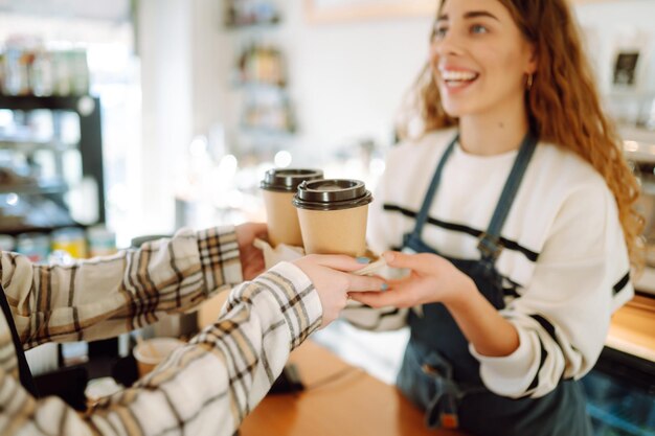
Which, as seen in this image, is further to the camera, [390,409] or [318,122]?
[318,122]

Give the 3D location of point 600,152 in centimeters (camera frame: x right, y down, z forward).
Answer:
(62, -15, 126)

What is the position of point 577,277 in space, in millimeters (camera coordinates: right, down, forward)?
(512, 122, 1138)

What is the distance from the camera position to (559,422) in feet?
4.08

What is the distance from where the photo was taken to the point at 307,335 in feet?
2.61

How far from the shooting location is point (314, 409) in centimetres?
127

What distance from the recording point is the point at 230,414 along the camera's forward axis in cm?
70

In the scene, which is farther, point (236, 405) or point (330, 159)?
point (330, 159)

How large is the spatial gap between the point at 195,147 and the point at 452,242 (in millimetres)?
3152

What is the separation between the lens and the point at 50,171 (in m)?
3.51

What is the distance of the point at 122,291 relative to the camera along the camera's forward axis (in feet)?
3.42

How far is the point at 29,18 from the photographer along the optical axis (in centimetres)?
408

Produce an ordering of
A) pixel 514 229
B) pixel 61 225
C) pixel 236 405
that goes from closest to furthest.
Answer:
pixel 236 405 < pixel 514 229 < pixel 61 225

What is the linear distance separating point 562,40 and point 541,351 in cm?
71

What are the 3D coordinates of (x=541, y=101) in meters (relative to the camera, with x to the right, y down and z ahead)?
(0.51, -0.28, 1.32)

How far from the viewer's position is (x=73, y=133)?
3.43 meters

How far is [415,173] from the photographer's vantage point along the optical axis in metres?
1.52

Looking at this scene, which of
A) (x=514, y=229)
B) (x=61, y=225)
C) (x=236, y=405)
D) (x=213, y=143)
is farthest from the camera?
(x=213, y=143)

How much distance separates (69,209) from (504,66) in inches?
119

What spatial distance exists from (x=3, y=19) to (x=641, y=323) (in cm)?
437

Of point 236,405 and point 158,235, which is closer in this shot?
point 236,405

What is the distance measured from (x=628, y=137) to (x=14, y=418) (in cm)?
180

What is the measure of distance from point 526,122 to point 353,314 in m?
0.63
